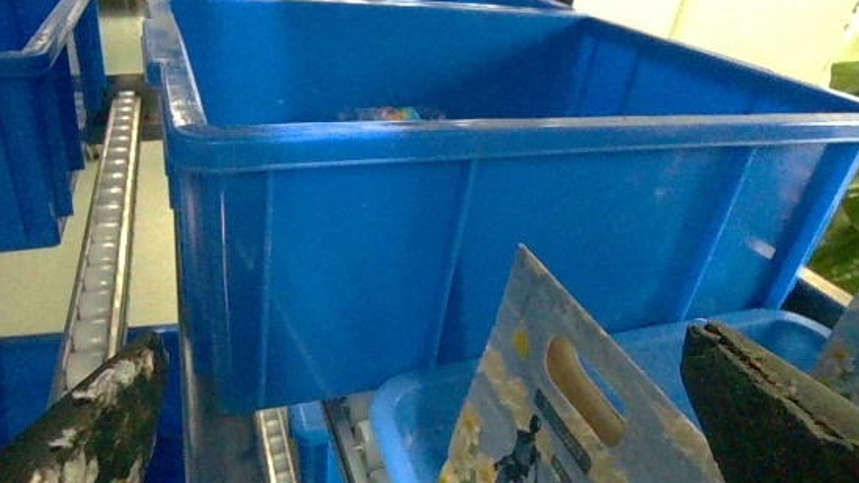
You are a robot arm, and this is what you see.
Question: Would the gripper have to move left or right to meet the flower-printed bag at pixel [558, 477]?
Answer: Right

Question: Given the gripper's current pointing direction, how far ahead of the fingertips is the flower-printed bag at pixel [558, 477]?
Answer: 7.6 centimetres

